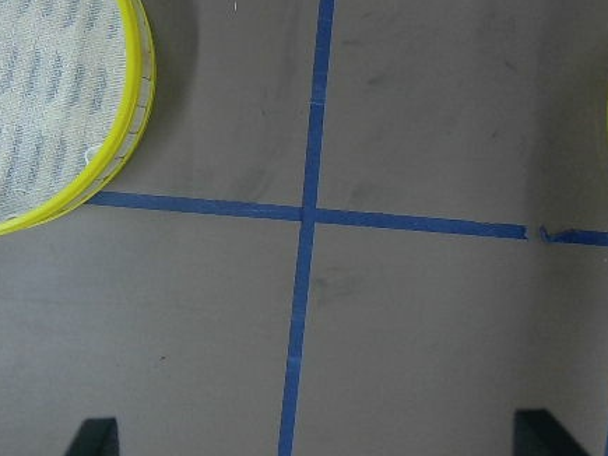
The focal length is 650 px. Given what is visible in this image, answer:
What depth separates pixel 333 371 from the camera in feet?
1.534

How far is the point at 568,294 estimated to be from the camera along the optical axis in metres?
0.474

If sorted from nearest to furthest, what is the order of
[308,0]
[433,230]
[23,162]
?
[23,162] < [308,0] < [433,230]

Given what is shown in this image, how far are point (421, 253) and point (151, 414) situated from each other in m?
0.221

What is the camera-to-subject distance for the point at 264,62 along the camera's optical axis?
0.431 m

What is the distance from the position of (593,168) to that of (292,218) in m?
0.214

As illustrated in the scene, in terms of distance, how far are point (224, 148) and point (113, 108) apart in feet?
0.261

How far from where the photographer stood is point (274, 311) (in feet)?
1.501

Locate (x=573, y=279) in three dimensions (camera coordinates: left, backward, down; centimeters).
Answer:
(-19.1, -47.2, 3.6)

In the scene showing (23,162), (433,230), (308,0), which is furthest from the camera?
(433,230)

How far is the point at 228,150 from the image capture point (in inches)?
17.24

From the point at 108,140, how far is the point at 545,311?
32.3 centimetres

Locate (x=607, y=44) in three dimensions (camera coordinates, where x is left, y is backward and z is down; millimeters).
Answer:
(-209, -450, -127)

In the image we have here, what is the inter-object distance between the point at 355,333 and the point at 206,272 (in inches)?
4.49

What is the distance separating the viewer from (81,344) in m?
0.450

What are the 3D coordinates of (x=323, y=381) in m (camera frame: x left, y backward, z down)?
(-0.013, -0.468, 0.108)

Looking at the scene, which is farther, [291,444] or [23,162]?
[291,444]

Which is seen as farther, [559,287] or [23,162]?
[559,287]

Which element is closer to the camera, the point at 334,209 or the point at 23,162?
the point at 23,162

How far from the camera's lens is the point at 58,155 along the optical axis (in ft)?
1.314

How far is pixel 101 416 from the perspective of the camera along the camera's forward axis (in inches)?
18.06

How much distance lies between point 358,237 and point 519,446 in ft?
1.012

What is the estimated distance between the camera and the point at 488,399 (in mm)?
480
